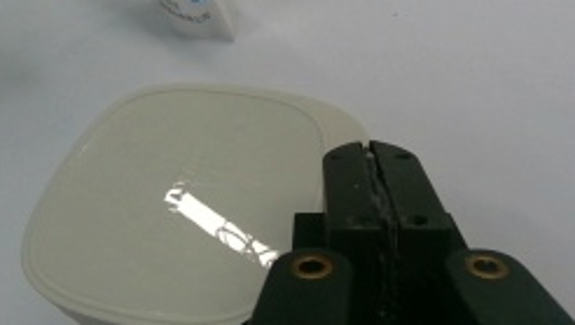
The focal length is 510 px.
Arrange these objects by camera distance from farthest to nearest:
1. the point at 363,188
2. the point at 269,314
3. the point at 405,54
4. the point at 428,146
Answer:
the point at 405,54, the point at 428,146, the point at 363,188, the point at 269,314

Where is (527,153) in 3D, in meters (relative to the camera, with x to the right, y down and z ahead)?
(0.127, -0.005, 0.260)

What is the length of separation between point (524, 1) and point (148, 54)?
0.260 metres

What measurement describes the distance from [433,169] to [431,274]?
192 mm

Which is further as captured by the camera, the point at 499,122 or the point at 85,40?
the point at 85,40

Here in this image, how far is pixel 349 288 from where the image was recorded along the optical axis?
69 mm

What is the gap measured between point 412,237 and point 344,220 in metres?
0.011

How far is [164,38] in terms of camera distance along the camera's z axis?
0.363m

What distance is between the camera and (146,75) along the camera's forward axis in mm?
341

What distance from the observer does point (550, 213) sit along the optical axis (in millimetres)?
237

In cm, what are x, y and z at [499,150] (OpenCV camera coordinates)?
(11.3, -0.6, 26.3)

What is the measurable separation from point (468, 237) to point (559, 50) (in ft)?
0.486

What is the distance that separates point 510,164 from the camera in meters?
0.257

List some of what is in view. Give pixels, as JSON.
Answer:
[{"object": "cream lid", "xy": [178, 209]}]

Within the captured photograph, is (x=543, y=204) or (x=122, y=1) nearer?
(x=543, y=204)

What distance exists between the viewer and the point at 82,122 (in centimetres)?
32.4

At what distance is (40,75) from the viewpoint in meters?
0.357

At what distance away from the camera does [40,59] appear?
1.210ft
